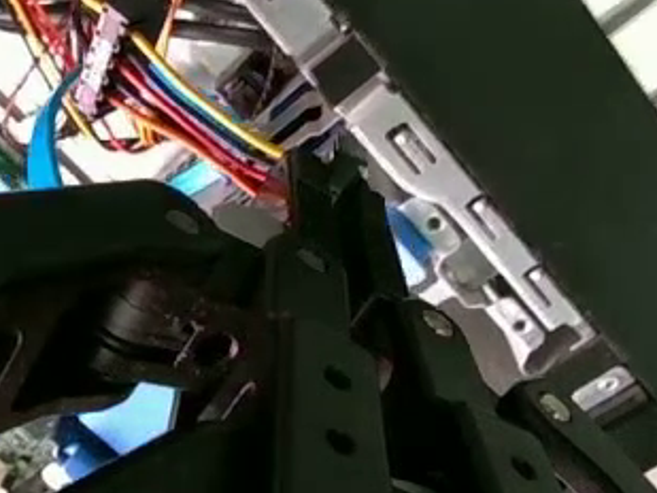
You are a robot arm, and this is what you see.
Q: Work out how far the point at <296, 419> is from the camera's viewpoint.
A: 8.3 cm
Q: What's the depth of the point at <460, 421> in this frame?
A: 10.0 cm
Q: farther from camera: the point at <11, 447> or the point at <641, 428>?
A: the point at <11, 447>
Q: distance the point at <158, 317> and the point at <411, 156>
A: 8.1 cm
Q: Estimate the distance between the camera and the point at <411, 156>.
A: 17.8 cm
